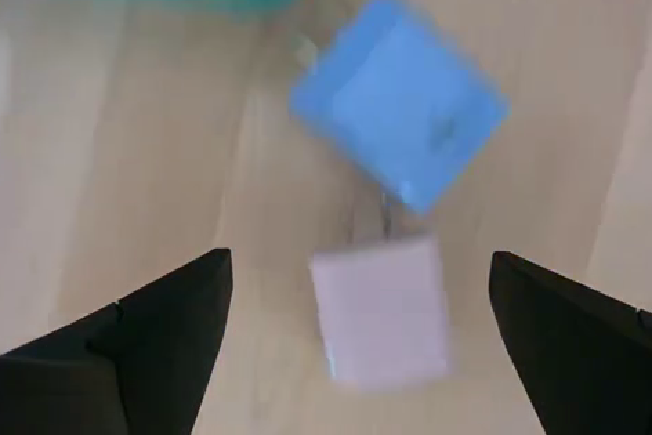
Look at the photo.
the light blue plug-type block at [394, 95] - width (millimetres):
56
